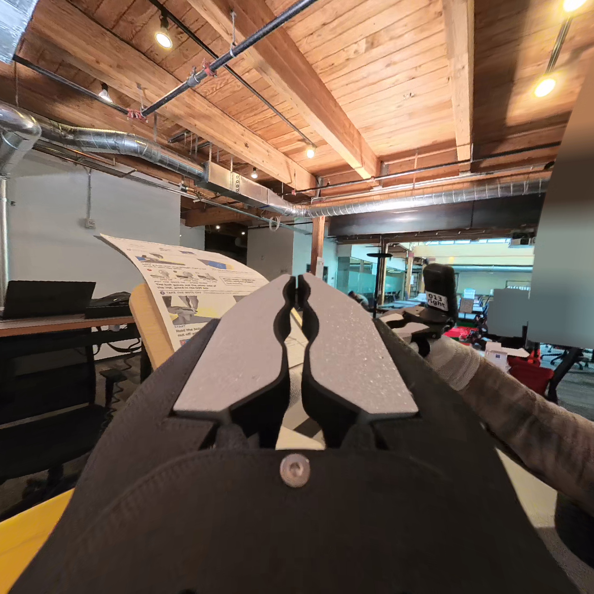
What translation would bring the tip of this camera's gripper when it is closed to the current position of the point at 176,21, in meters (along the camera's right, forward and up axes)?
(-0.952, 1.820, 2.159)

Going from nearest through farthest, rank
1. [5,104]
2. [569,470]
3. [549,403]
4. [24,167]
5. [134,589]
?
[134,589] < [569,470] < [549,403] < [5,104] < [24,167]

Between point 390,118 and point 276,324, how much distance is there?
3848mm

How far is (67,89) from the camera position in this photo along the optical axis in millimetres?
2750

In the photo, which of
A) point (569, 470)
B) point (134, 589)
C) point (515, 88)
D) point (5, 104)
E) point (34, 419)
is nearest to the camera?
point (134, 589)

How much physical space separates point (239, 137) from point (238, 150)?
0.165 meters

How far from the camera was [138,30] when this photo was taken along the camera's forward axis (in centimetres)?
208.8

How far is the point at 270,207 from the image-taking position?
434.3cm

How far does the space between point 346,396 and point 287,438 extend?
0.524m

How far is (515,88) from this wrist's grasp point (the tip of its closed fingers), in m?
3.813

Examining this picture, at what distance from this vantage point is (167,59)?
7.755 feet

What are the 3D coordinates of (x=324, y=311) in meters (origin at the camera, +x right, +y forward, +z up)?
(0.011, 0.098, -0.006)

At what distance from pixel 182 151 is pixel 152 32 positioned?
1.954m

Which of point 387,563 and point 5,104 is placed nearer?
point 387,563

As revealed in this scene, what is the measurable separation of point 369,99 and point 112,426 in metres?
3.591

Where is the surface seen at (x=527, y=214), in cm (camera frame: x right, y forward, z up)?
(315.4, 341.3, 112.9)

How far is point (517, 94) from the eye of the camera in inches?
101.17

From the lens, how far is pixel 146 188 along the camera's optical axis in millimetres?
4175

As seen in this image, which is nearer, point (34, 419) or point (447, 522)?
point (447, 522)

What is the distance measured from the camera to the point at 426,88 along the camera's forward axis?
2.539 meters

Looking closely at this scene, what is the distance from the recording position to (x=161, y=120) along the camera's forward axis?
3.318m

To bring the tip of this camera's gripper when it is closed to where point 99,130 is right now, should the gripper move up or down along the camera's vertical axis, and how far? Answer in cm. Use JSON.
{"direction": "up", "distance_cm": 166.0}

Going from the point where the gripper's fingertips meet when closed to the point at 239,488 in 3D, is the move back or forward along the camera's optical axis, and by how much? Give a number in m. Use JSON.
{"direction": "back", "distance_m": 0.096}

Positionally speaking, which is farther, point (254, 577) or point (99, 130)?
point (99, 130)

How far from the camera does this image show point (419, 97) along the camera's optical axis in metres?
2.674

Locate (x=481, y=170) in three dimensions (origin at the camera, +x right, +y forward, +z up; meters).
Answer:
(2.617, 3.541, 1.804)

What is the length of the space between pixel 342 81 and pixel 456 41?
1164 mm
